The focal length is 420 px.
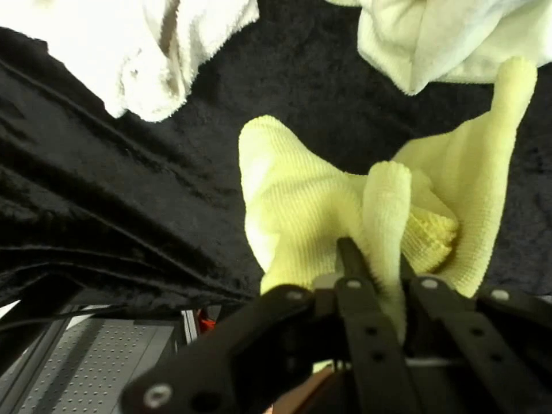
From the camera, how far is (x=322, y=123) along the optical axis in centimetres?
32.5

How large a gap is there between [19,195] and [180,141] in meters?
0.152

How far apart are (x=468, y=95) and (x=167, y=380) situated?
0.297 metres

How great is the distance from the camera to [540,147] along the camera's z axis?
0.315 meters

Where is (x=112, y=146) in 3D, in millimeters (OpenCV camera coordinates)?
(-132, -49, 349)

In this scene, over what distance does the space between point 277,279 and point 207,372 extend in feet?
0.247

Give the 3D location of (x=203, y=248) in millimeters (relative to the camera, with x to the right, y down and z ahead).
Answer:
(-64, 37, 378)

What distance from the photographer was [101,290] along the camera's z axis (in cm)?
36.3

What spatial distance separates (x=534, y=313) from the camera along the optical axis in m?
0.109

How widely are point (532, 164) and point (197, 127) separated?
26.4 centimetres

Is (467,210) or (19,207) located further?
(19,207)

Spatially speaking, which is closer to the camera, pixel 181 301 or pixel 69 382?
pixel 181 301

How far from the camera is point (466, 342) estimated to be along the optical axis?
0.091 meters

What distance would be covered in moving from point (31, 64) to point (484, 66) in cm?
33.1

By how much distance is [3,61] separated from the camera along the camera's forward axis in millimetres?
324

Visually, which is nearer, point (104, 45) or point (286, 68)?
point (104, 45)

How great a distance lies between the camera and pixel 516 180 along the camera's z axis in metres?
0.327

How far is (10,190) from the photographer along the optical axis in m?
0.369

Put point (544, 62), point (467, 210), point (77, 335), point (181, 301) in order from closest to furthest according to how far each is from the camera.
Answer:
point (467, 210) < point (544, 62) < point (181, 301) < point (77, 335)

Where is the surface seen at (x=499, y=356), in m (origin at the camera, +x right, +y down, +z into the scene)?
(0.047, 0.031, 0.087)

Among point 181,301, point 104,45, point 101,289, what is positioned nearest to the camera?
point 104,45

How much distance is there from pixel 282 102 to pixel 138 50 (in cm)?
11.2

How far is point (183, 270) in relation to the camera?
378mm
